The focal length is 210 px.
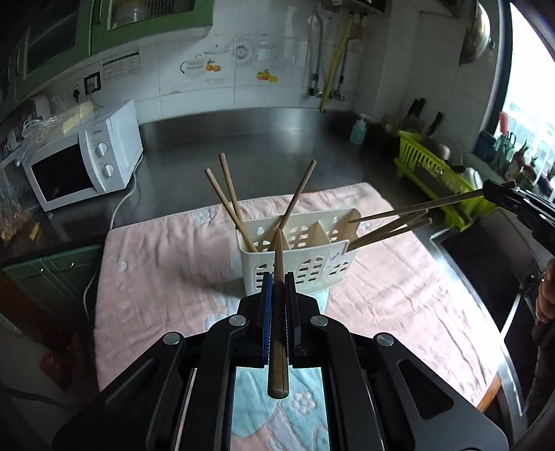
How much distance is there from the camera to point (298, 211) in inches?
21.03

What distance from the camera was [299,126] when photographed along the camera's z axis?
1.013m

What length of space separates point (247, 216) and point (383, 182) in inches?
21.17

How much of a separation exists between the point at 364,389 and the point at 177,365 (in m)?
0.061

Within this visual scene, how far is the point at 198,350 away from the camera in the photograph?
2.70 inches

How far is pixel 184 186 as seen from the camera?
59.6 cm

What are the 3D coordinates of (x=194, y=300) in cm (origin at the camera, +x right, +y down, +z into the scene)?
(-15.1, 13.6, 34.2)

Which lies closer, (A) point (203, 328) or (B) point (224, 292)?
(A) point (203, 328)

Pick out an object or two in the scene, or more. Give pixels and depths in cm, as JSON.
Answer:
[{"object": "pink towel", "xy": [156, 271], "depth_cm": 37.2}, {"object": "dark wooden chopstick", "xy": [278, 312], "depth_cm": 9.9}, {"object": "cream utensil caddy", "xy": [298, 263], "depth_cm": 29.1}]

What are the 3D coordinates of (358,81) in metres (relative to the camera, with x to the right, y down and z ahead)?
(0.424, -0.768, 0.907)

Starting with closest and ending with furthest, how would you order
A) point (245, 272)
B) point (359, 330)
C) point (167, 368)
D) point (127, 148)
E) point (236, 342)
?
point (167, 368) → point (236, 342) → point (245, 272) → point (359, 330) → point (127, 148)

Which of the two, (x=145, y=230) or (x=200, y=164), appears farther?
(x=200, y=164)

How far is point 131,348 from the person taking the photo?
25.2 cm

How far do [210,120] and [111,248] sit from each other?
2.261ft

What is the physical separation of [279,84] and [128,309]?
1.011 metres

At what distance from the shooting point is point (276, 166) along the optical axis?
2.373 ft

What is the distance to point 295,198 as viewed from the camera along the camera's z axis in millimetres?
294

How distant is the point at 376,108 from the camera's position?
35.50 inches
